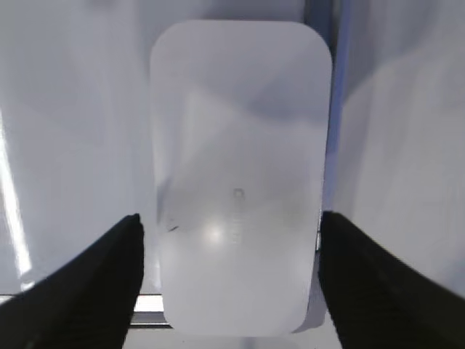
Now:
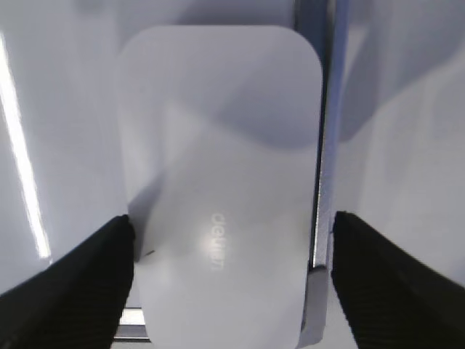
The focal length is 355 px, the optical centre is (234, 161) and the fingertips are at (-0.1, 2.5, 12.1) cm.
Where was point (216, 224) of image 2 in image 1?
[235, 198]
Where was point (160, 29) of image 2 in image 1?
[191, 22]
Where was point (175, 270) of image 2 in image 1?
[195, 245]
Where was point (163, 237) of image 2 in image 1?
[186, 213]
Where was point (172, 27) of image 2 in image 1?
[202, 21]
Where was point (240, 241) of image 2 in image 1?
[257, 216]
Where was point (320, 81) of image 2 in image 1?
[330, 69]
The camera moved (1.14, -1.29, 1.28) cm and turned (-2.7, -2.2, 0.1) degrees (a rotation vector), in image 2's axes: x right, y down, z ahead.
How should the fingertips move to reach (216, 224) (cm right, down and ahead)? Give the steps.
Match in image 1: (235, 198)
Lens distortion: small
Without the rotation = (235, 198) rotated by (2.7, 2.2, -0.1) degrees = (249, 181)
Parallax in y = 181 − 224 = -43 px
Pixels from centre = 181 − 161 = 20 px
Depth = (focal length × move down − pixels from centre × move ahead) / parallax = (355 × (-1.29) − 20 × 1.28) / (-43) = (-457.95 − 25.6) / (-43) = -483.55 / (-43) = 11.2 cm
Right of the camera = (x − centre x) × depth / focal length = (216 − 234) × 11.2 / 355 = -0.6 cm
Down from the camera = (y − centre y) × depth / focal length = (224 − 161) × 11.2 / 355 = 2.0 cm
Offset = (right, down, depth) − fingertips = (-0.6, 2.0, 11.2) − (-0.1, 2.5, 12.1) = (-0.5, -0.5, -0.9) cm
Between the fingers? yes
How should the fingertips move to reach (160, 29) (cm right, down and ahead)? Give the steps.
Match in image 1: (191, 22)
Lens distortion: small
Without the rotation = (191, 22) rotated by (2.7, 2.2, -0.1) degrees = (204, 3)
Parallax in x = 204 − 160 = 44 px
Pixels from centre = 204 − 234 = -30 px
Depth = (focal length × move right − pixels from centre × move ahead) / parallax = (355 × 1.14 − (-30) × 1.28) / 44 = (404.7 − (-38.4)) / 44 = 443.1 / 44 = 10.1 cm
Right of the camera = (x − centre x) × depth / focal length = (160 − 234) × 10.1 / 355 = -2.1 cm
Down from the camera = (y − centre y) × depth / focal length = (29 − 161) × 10.1 / 355 = -3.8 cm
Offset = (right, down, depth) − fingertips = (-2.1, -3.8, 10.1) − (-0.1, 2.5, 12.1) = (-2.0, -6.3, -2.0) cm
Between the fingers? no
